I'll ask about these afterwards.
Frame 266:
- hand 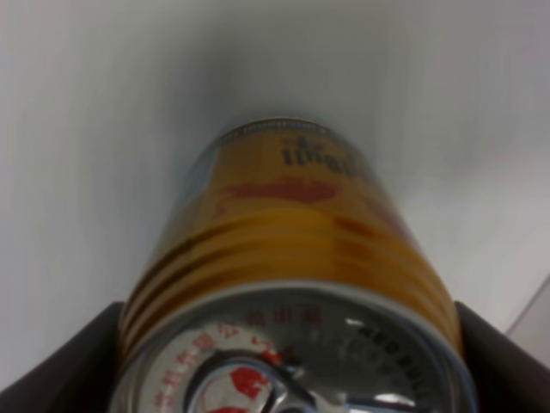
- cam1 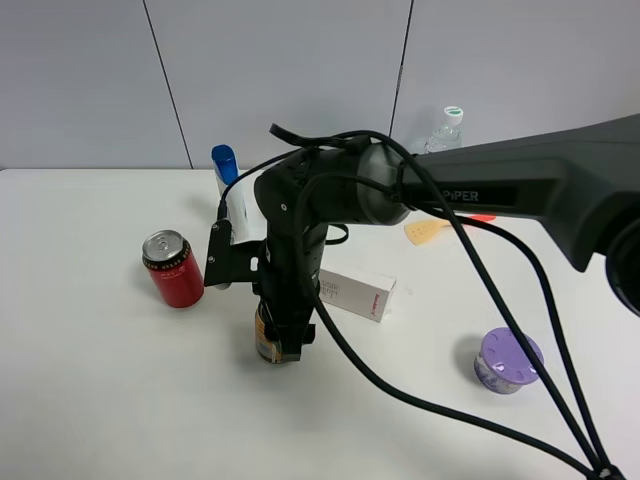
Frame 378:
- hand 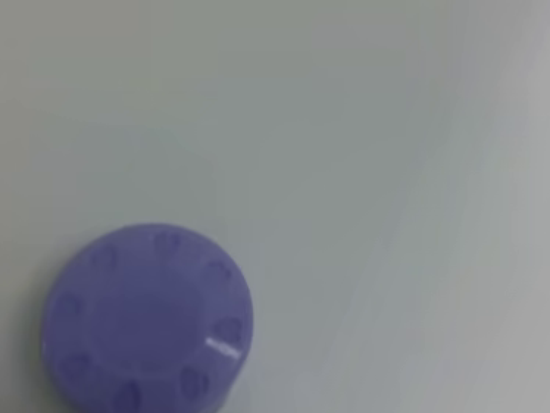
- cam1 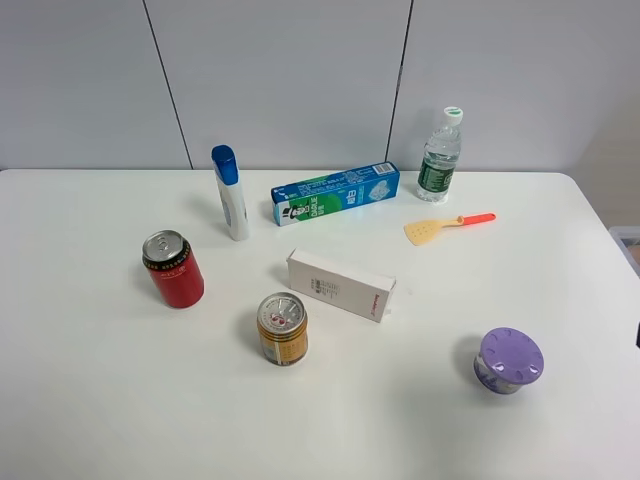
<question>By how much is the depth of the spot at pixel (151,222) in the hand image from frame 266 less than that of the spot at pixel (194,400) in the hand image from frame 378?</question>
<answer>6.1 inches</answer>
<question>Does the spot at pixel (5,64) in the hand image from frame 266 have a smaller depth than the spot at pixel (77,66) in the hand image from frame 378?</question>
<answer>yep</answer>
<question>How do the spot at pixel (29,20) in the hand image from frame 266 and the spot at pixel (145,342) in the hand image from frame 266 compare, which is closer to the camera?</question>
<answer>the spot at pixel (145,342) in the hand image from frame 266</answer>
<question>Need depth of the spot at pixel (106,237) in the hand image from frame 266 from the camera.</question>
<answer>about 6.7 inches</answer>
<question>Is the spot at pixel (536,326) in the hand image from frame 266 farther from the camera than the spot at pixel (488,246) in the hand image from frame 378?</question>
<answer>nope</answer>
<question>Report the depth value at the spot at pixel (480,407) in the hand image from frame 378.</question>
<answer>about 15.0 inches</answer>
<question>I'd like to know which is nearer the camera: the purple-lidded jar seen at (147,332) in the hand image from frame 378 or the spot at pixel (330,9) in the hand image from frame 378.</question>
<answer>the purple-lidded jar seen at (147,332) in the hand image from frame 378</answer>
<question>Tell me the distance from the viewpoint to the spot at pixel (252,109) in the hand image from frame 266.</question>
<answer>about 6.2 inches</answer>
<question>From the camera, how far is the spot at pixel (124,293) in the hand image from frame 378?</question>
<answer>about 13.2 inches</answer>
